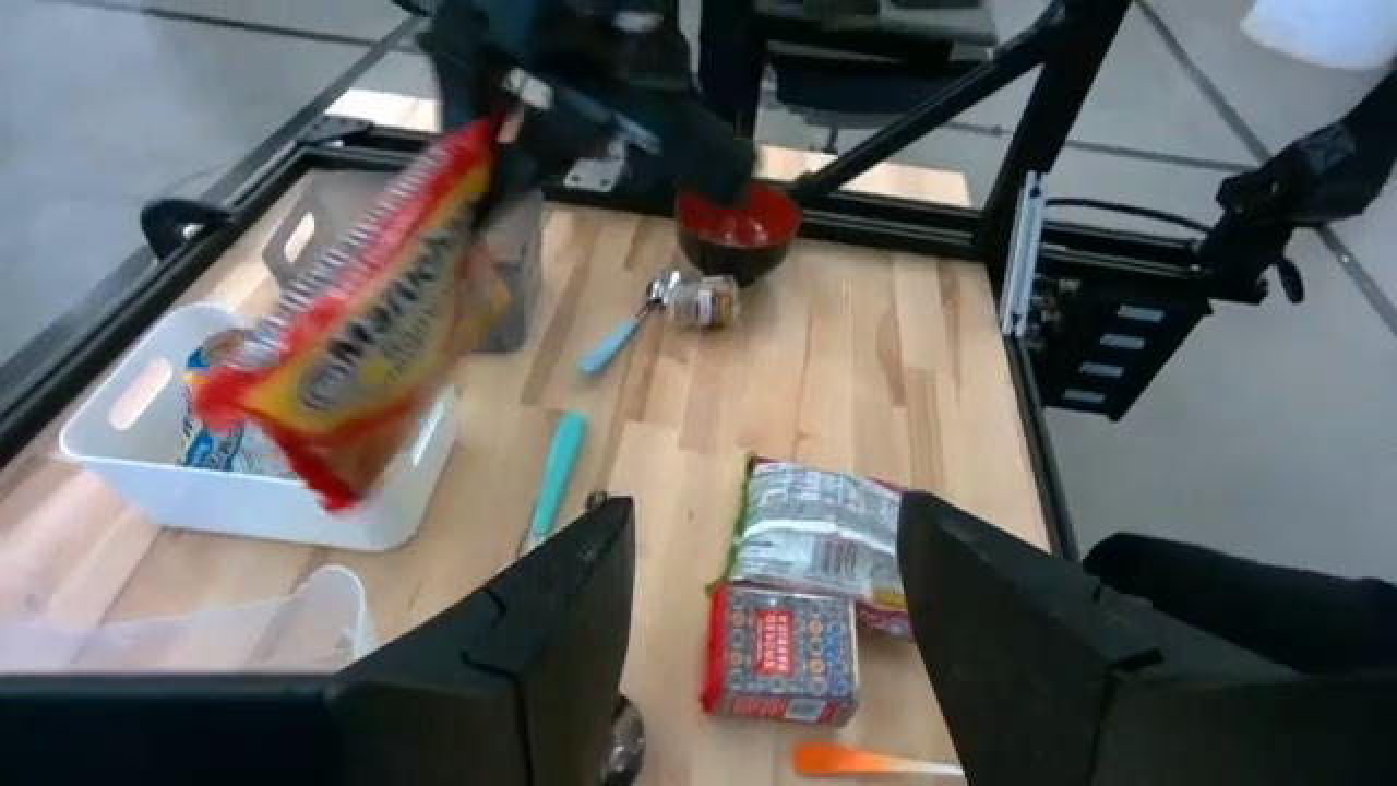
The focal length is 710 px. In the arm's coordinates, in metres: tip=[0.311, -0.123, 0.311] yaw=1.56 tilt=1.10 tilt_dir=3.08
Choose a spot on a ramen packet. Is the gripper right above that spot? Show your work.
Ramen packet: pixel (332, 378)
Going straight down, the gripper lands: below the image
Gap right in the image ≈ -0.119 m
Gap up in the image ≈ 0.092 m
Image right, in the arm's axes = (cos(yaw), sin(yaw)) = (cos(1.56), sin(1.56)) = (0.011, 1.000)
Image up, in the arm's axes = (-sin(yaw), cos(yaw)) = (-1.000, 0.011)
Move = gap right · image right + gap up · image up = -0.119 · (0.011, 1.000) + 0.092 · (-1.000, 0.011) = (-0.093, -0.118) m
Goal = tip + move = (0.311, -0.123) + (-0.093, -0.118) = (0.218, -0.241) m
Distance to move = √((-0.093)² + (-0.118)²) = 0.150 m
Lined up (within 0.02 m)? 0.150 ≥ 0.02, so no
